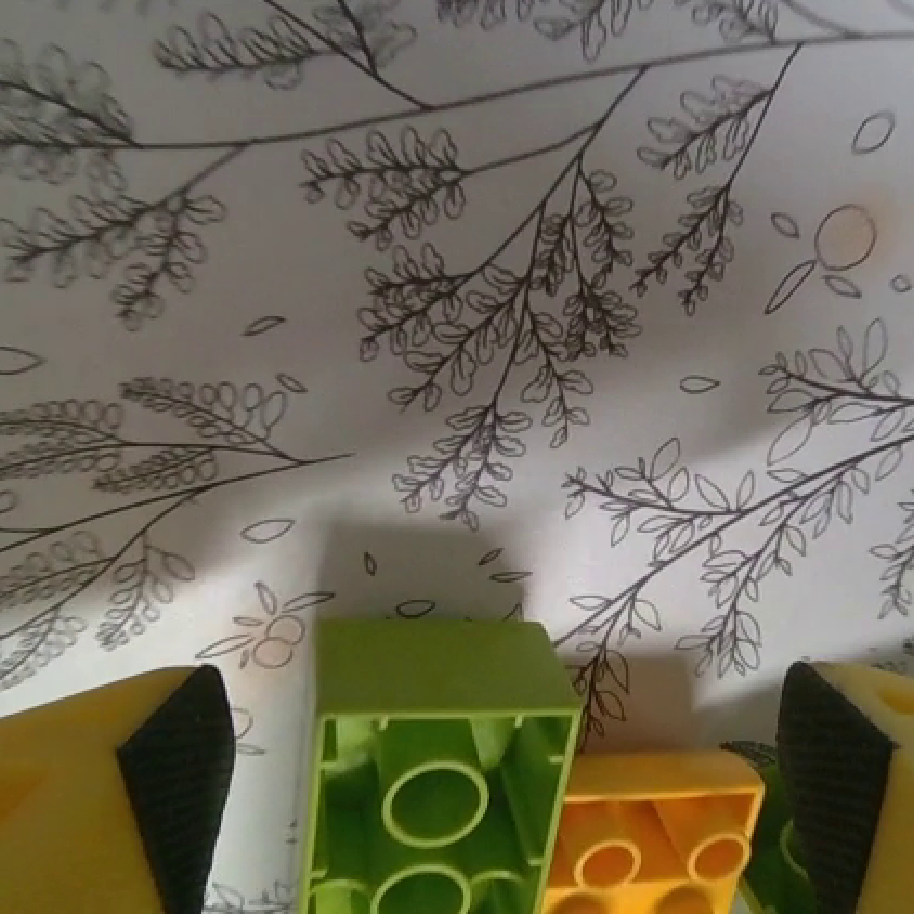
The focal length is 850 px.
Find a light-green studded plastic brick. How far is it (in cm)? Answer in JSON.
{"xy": [434, 787], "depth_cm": 10.6}
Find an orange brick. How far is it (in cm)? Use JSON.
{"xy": [655, 845], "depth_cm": 11.8}
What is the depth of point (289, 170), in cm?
9.7
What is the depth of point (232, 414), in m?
0.105
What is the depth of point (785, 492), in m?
0.125
